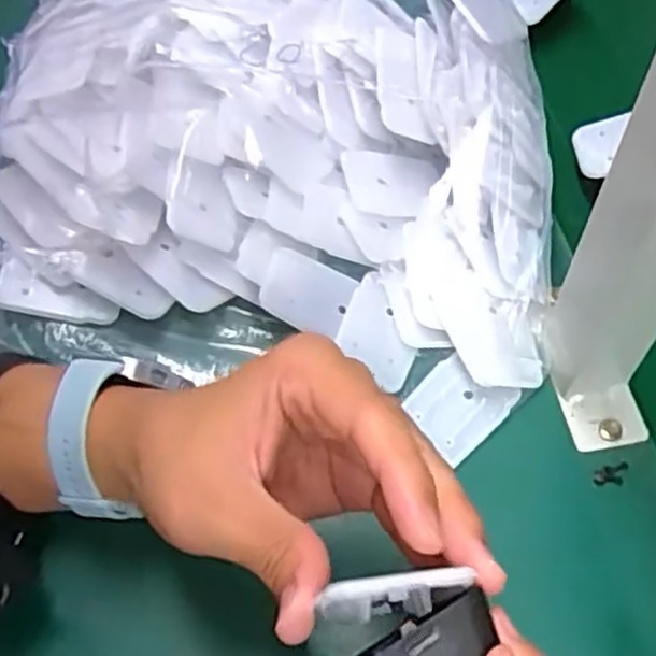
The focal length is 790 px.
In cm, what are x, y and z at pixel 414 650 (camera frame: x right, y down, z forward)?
(2.2, 8.2, 20.3)

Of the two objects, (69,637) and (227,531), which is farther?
(69,637)

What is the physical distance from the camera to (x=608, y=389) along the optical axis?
16.27 inches

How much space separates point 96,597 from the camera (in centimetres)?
37.6

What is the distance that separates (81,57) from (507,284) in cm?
27.0

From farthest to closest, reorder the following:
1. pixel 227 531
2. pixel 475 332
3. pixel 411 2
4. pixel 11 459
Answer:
1. pixel 411 2
2. pixel 475 332
3. pixel 11 459
4. pixel 227 531

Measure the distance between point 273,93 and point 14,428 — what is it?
0.233 metres

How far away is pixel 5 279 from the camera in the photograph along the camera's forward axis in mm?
450

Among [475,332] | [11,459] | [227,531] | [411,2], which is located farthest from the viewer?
[411,2]

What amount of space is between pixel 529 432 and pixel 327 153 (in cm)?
19.9

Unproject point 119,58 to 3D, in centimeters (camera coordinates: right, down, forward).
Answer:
(-11.7, -15.2, 45.1)

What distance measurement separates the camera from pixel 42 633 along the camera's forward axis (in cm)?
36.8

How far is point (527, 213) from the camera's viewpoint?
45.5 centimetres

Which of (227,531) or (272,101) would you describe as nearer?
(227,531)

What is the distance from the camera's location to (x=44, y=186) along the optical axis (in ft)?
1.455

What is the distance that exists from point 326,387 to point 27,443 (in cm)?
15.8

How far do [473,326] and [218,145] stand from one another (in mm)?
173

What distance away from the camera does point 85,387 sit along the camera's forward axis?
0.329 m

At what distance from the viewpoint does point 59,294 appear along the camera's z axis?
17.80 inches

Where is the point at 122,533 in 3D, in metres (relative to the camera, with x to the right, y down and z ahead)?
(-0.097, 0.097, 0.386)

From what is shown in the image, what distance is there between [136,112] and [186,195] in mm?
55

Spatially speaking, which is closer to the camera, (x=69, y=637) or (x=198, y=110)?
(x=69, y=637)

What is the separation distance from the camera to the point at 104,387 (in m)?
0.328
